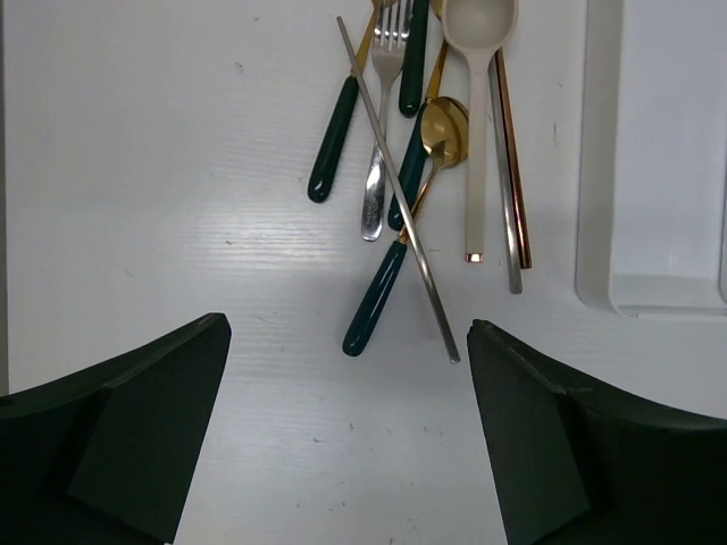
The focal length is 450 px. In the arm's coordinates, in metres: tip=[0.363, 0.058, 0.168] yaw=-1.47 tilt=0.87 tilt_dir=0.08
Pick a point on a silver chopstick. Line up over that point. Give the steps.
Silver chopstick: pixel (425, 269)
Going straight down, the gripper lands at: (351, 297)
Offset right in the picture ≈ 0.047 m
Offset up in the picture ≈ 0.019 m
Picture right, in the arm's axes = (cos(yaw), sin(yaw)) = (cos(-1.47), sin(-1.47)) = (0.101, -0.995)
Picture up, in the arm's axes = (-sin(yaw), cos(yaw)) = (0.995, 0.101)
Move = offset right * picture right + offset up * picture up = 0.047 * (0.101, -0.995) + 0.019 * (0.995, 0.101) = (0.024, -0.045) m
Target = tip + move = (0.363, 0.058) + (0.024, -0.045) = (0.387, 0.013) m
Distance to move = sqrt(0.024^2 + (-0.045)^2) = 0.051 m
Lined up before moving (within 0.02 m)? 0.051 >= 0.02, so no
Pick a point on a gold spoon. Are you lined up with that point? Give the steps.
Gold spoon: pixel (445, 124)
Going straight down, the gripper lands at: (351, 297)
Offset right in the picture ≈ 0.061 m
Offset up in the picture ≈ 0.113 m
Picture right, in the arm's axes = (cos(yaw), sin(yaw)) = (cos(-1.47), sin(-1.47)) = (0.101, -0.995)
Picture up, in the arm's axes = (-sin(yaw), cos(yaw)) = (0.995, 0.101)
Move = offset right * picture right + offset up * picture up = 0.061 * (0.101, -0.995) + 0.113 * (0.995, 0.101) = (0.119, -0.049) m
Target = tip + move = (0.363, 0.058) + (0.119, -0.049) = (0.482, 0.009) m
Distance to move = sqrt(0.119^2 + (-0.049)^2) = 0.129 m
Lined up (within 0.02 m)? 0.129 >= 0.02, so no
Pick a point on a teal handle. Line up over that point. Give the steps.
Teal handle: pixel (332, 147)
Going straight down, the gripper lands at: (351, 297)
Offset right in the picture ≈ -0.012 m
Offset up in the picture ≈ 0.098 m
Picture right, in the arm's axes = (cos(yaw), sin(yaw)) = (cos(-1.47), sin(-1.47)) = (0.101, -0.995)
Picture up, in the arm's axes = (-sin(yaw), cos(yaw)) = (0.995, 0.101)
Move = offset right * picture right + offset up * picture up = -0.012 * (0.101, -0.995) + 0.098 * (0.995, 0.101) = (0.096, 0.022) m
Target = tip + move = (0.363, 0.058) + (0.096, 0.022) = (0.459, 0.080) m
Distance to move = sqrt(0.096^2 + 0.022^2) = 0.098 m
Lined up before moving (within 0.02 m)? 0.098 >= 0.02, so no
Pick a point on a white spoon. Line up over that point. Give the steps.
White spoon: pixel (478, 25)
Going straight down, the gripper lands at: (351, 297)
Offset right in the picture ≈ 0.079 m
Offset up in the picture ≈ 0.171 m
Picture right, in the arm's axes = (cos(yaw), sin(yaw)) = (cos(-1.47), sin(-1.47)) = (0.101, -0.995)
Picture up, in the arm's axes = (-sin(yaw), cos(yaw)) = (0.995, 0.101)
Move = offset right * picture right + offset up * picture up = 0.079 * (0.101, -0.995) + 0.171 * (0.995, 0.101) = (0.178, -0.061) m
Target = tip + move = (0.363, 0.058) + (0.178, -0.061) = (0.541, -0.003) m
Distance to move = sqrt(0.178^2 + (-0.061)^2) = 0.188 m
Lined up before moving (within 0.02 m)? 0.188 >= 0.02, so no
